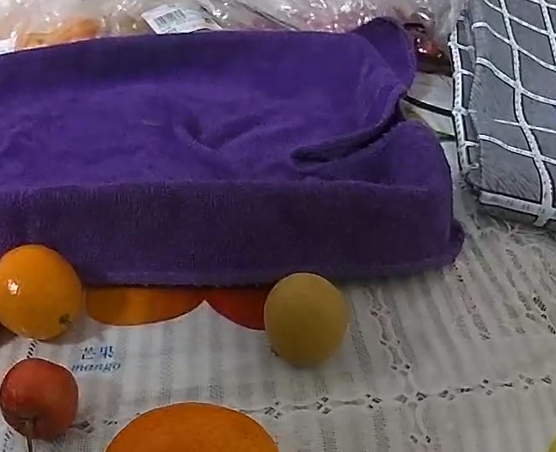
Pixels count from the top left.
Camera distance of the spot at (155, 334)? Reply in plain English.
It's about 17.3 centimetres away.

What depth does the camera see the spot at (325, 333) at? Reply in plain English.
About 15.5 centimetres from the camera.

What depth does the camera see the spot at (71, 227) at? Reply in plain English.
17.9 centimetres or so.

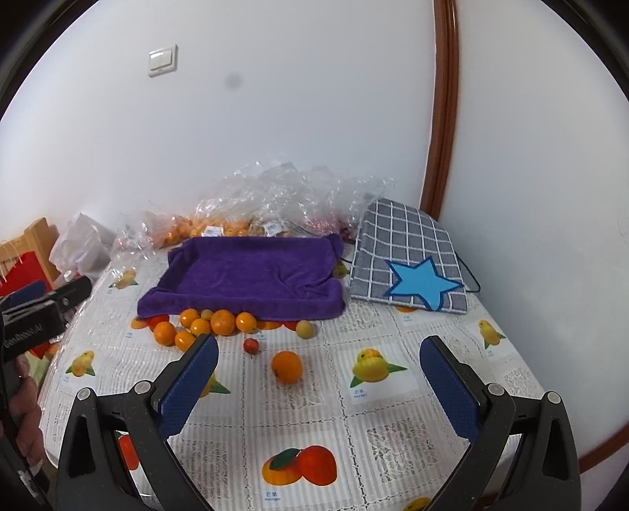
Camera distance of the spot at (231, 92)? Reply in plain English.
It's about 48.0 centimetres away.

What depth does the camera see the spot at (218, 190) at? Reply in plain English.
About 58.5 centimetres from the camera.

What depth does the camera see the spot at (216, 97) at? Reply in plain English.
47.9 centimetres or so.

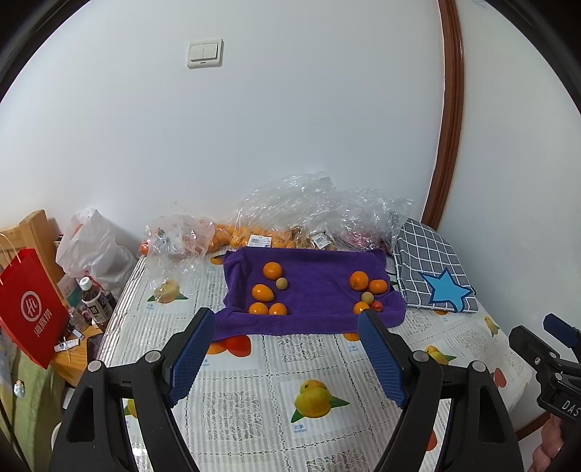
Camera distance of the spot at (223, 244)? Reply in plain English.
It's about 57.9 centimetres away.

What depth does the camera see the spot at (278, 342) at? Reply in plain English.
About 35.3 centimetres from the camera.

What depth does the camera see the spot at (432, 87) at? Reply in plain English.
49.2 centimetres or so.

